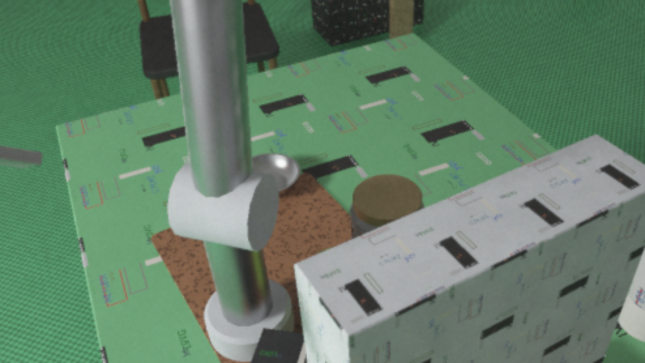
The camera sees the box near (x=469, y=338) at a depth of 332 millimetres.
The range from the camera to pixel (x=37, y=307) is 1922 millimetres.
The vector from pixel (x=303, y=349) to the box near (x=469, y=338) has a length of 239 millimetres.
Relative to the camera, pixel (x=46, y=268) is deeper than pixel (x=124, y=201) by 1213 millimetres.
As the crow flies, pixel (x=46, y=268) to pixel (x=530, y=205) is 1992 millimetres.
Pixel (x=375, y=173) is farther from the camera than pixel (x=530, y=205) by 512 millimetres.
